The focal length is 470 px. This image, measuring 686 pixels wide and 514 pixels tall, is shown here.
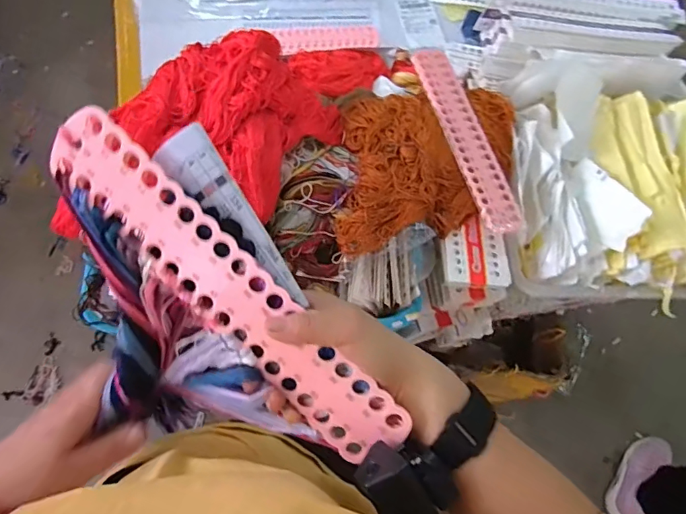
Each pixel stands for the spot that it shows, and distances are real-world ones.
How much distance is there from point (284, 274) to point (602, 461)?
5.313ft

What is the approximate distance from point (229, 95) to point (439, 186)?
0.995ft

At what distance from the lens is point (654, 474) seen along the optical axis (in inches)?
55.84

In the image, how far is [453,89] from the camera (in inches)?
28.26

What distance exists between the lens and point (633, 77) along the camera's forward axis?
0.78 metres

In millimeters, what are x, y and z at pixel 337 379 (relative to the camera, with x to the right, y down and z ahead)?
(-4, 81, 312)

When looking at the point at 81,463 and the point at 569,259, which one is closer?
the point at 81,463

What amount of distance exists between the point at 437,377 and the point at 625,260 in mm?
511

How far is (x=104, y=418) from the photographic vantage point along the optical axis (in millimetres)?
340

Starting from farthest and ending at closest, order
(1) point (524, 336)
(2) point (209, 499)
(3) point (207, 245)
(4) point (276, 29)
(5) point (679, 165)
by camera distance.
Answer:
1. (1) point (524, 336)
2. (4) point (276, 29)
3. (5) point (679, 165)
4. (3) point (207, 245)
5. (2) point (209, 499)

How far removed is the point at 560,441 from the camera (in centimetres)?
161.2

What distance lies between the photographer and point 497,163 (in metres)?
0.69

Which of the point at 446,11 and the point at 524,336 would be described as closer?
the point at 446,11

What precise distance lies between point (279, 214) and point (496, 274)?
308mm

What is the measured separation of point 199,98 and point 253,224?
388 mm

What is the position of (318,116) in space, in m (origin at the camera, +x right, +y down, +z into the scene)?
(-0.036, -0.196, 0.658)

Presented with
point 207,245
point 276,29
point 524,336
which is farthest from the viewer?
point 524,336

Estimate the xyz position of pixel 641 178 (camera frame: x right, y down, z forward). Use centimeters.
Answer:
(43.5, -11.5, 73.3)

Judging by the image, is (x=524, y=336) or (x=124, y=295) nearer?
(x=124, y=295)

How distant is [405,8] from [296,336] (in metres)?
0.94

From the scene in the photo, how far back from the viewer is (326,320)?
29.3 cm

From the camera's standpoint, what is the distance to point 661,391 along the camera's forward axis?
184.3 cm

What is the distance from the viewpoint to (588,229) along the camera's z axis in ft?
2.35
